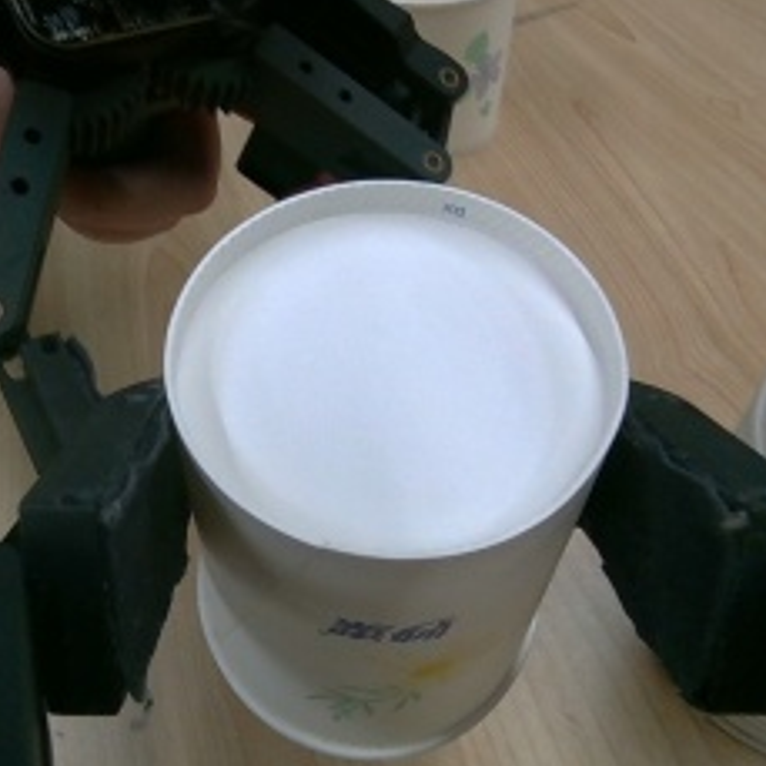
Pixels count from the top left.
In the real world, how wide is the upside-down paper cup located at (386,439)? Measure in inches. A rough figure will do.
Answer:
Around 2in.
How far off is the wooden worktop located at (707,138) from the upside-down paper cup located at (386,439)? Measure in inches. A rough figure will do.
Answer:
Around 13in.
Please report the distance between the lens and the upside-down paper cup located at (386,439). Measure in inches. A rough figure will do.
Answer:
Around 3in.
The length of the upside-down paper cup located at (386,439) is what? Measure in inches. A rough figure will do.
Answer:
Around 3in.
